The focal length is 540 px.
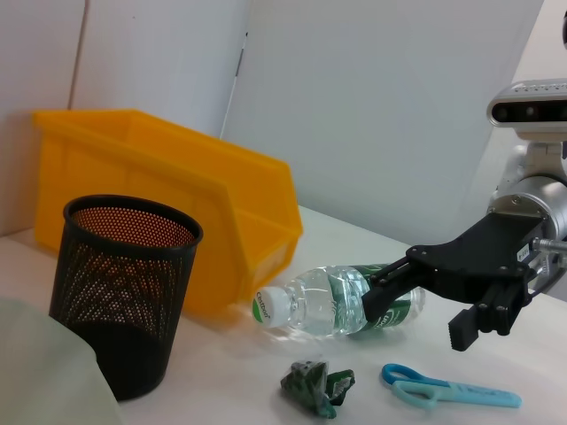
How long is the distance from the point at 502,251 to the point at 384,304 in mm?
87

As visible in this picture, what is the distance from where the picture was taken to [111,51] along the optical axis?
548 mm

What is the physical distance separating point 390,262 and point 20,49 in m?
0.490

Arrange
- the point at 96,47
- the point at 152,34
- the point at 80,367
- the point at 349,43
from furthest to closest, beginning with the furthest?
the point at 349,43, the point at 152,34, the point at 96,47, the point at 80,367

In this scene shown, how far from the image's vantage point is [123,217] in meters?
0.365

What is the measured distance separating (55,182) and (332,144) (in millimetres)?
503

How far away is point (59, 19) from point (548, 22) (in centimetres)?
236.4

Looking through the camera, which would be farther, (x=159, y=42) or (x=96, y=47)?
(x=159, y=42)

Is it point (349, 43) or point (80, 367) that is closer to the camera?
point (80, 367)

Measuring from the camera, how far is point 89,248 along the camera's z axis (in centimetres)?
29.7

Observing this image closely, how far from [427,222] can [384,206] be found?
7.1 centimetres

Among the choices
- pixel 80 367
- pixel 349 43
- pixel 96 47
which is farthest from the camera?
pixel 349 43

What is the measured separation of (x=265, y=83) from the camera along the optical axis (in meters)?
0.888

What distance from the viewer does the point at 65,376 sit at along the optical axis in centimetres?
26.9

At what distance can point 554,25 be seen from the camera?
2.300 m

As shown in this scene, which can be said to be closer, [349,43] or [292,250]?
[292,250]

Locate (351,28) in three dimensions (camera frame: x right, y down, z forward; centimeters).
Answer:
(11.2, -28.4, 82.7)

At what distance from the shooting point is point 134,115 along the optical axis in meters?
0.572

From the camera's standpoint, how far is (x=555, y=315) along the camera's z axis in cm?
69.0

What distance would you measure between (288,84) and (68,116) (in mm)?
459

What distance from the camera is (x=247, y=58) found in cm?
88.8

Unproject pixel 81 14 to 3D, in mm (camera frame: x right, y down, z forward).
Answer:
(-175, -179, 487)

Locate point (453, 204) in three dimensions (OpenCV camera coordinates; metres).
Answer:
(0.270, -0.016, 0.833)
